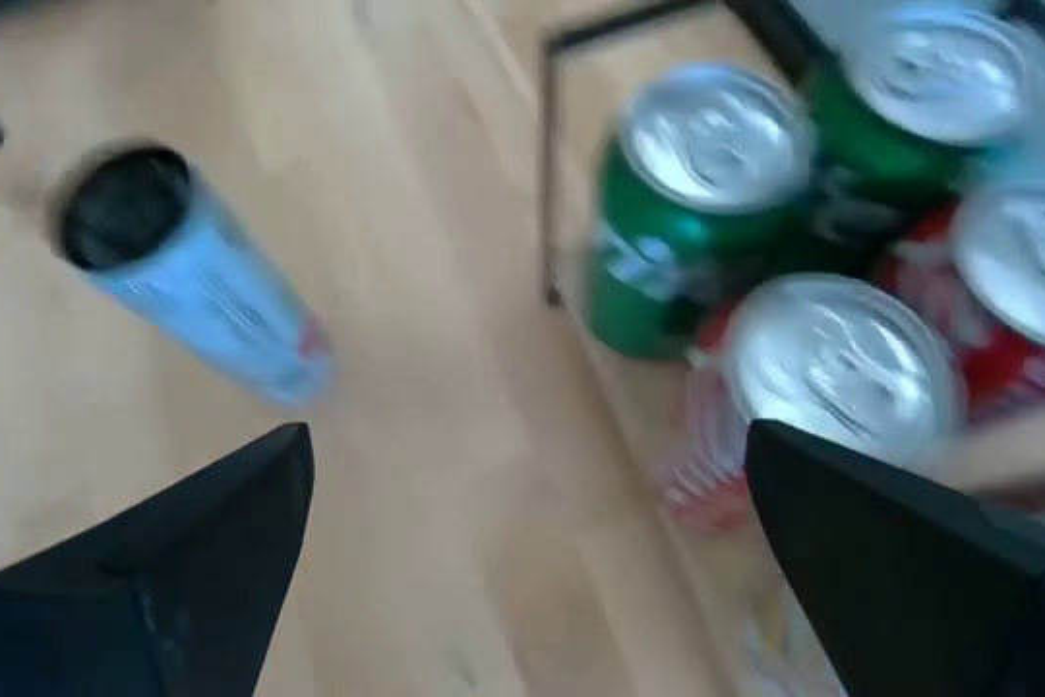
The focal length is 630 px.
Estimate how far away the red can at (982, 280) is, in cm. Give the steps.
Physical span ≈ 6.6 cm
Endpoints: (982, 192), (982, 421)
Span in pixels = 421 − 192 = 229 px
Distance = focal length × physical span ÷ span in pixels = 630 × 6.6 ÷ 229 = 18.2 cm
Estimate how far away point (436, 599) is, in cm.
30.5
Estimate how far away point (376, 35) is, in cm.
45.3
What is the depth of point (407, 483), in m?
0.33
